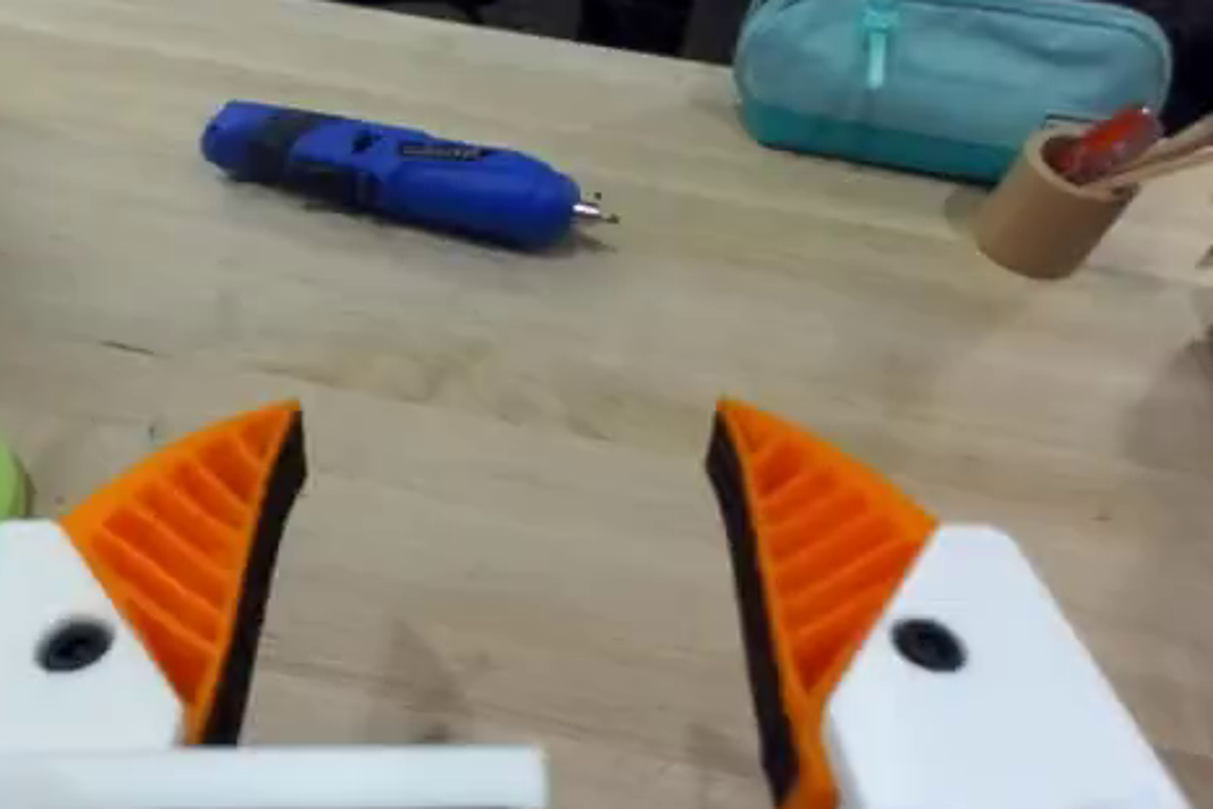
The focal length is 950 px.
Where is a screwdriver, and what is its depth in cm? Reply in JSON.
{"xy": [475, 191], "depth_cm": 40.2}
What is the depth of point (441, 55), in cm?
48.5
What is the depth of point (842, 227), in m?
0.443
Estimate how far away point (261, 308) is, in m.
0.393
